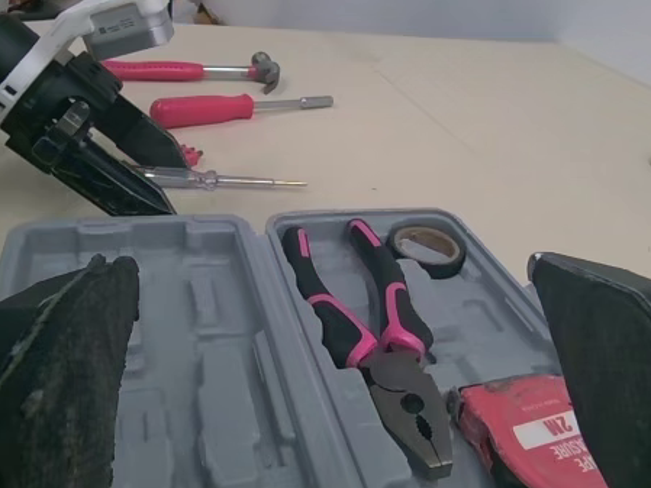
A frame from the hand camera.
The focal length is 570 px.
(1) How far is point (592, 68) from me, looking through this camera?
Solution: I'd say 82.3 cm.
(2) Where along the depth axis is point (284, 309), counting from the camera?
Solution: 25.8 cm.
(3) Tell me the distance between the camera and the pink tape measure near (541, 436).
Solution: I'd say 21.6 cm.
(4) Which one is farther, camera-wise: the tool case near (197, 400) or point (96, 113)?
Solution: I think point (96, 113).
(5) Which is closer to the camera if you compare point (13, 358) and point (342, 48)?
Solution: point (13, 358)
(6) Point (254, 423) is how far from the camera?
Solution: 20.7 cm or so.
